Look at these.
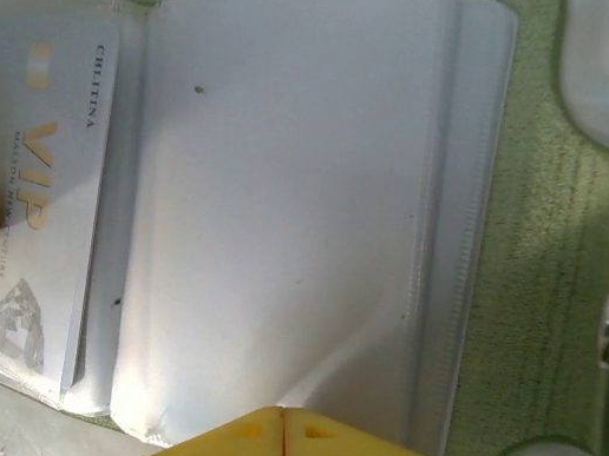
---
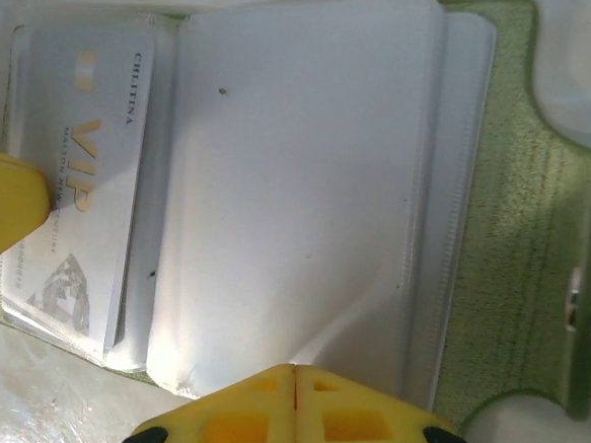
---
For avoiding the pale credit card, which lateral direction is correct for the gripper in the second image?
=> Right.
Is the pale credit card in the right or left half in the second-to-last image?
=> Left.
